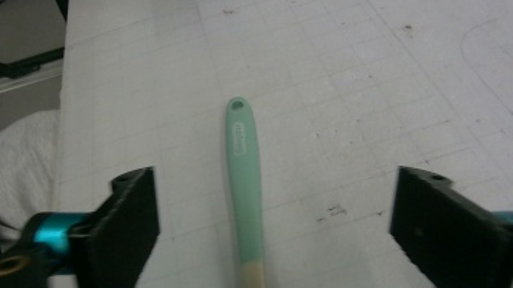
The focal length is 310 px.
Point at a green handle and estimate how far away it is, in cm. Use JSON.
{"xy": [242, 147], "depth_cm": 18.4}
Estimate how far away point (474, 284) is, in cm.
6.5
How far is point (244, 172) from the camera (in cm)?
17.5
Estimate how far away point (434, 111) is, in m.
0.174
